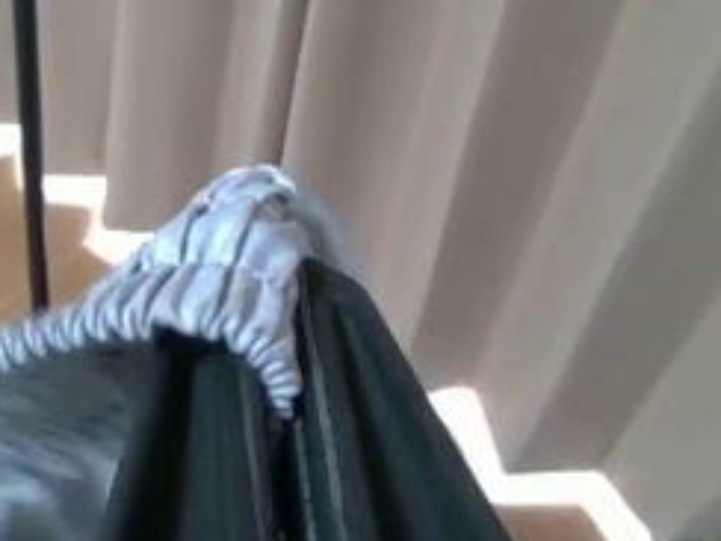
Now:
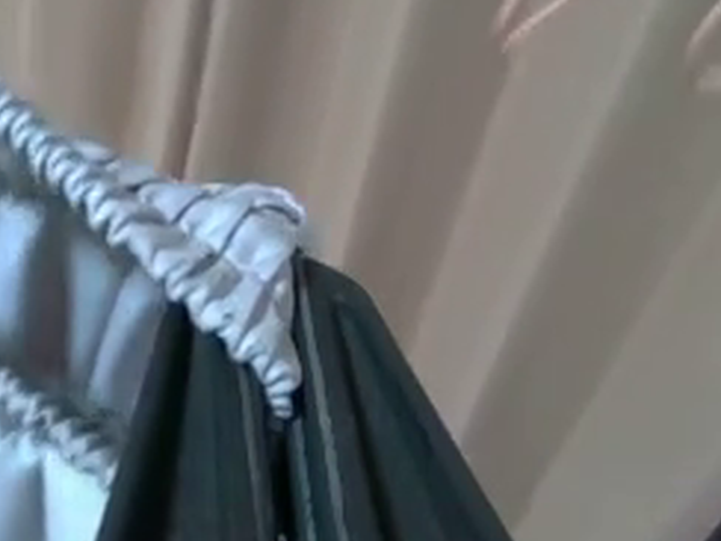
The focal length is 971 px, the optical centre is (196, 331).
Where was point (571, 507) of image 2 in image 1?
[711, 382]
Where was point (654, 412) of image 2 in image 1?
out of view
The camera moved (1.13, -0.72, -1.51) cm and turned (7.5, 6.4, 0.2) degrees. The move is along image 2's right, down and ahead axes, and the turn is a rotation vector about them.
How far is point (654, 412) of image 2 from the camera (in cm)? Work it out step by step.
Same point in image 1: out of view, so can't triangulate
Depth by eye ≈ 88.9 cm
